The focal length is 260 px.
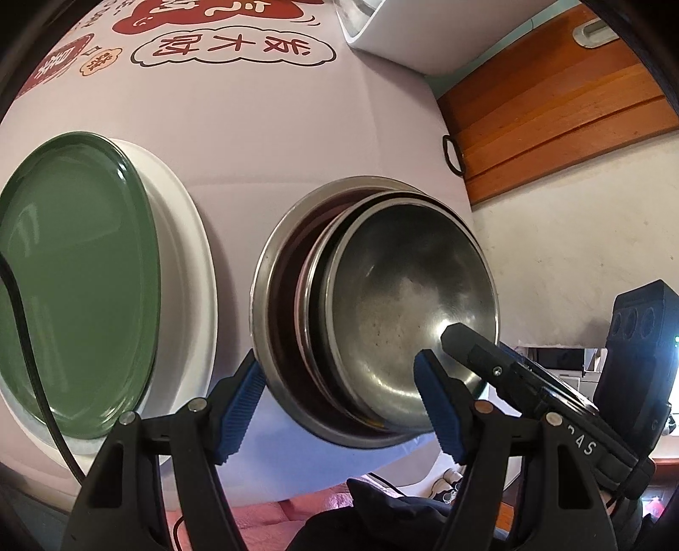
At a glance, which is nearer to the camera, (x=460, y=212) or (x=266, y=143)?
(x=266, y=143)

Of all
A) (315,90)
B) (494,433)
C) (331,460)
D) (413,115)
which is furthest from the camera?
(413,115)

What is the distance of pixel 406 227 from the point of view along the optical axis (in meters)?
0.129

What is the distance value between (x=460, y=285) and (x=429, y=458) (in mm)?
662

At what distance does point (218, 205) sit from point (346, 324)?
0.110 metres

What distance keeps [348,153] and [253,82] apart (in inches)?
4.28

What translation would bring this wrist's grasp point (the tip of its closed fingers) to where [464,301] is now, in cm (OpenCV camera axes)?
(7.6, -2.6, 1.2)

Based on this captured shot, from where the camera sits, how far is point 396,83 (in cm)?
22.9

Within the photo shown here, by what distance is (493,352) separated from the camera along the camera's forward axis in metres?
0.114

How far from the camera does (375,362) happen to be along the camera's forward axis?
125 millimetres

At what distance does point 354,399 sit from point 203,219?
13.5 cm

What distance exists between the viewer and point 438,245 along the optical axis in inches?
5.40

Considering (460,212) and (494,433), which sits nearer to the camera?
(494,433)

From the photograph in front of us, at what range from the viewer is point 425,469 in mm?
564

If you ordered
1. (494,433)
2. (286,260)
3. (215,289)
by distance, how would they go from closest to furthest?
1. (494,433)
2. (286,260)
3. (215,289)

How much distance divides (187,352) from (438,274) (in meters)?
0.146

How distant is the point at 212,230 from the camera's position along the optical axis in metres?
0.147

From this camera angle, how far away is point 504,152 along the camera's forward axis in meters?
0.200

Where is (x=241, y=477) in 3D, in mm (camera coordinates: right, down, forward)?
(-66, 129, 134)

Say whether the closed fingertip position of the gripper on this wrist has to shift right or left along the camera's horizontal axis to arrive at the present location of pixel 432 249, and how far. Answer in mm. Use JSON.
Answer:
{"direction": "right", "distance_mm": 53}

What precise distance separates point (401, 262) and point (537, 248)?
171mm

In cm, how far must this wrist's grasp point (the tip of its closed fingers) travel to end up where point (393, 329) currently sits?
3.2

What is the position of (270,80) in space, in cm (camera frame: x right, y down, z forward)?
(-5.9, -18.2, 17.0)

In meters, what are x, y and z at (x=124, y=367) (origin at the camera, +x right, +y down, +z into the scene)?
(-0.108, 0.041, 0.094)

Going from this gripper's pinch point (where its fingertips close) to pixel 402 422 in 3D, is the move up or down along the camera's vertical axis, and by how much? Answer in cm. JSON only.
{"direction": "down", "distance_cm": 2.6}

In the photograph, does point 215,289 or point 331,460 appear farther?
point 331,460

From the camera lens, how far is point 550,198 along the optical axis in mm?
173
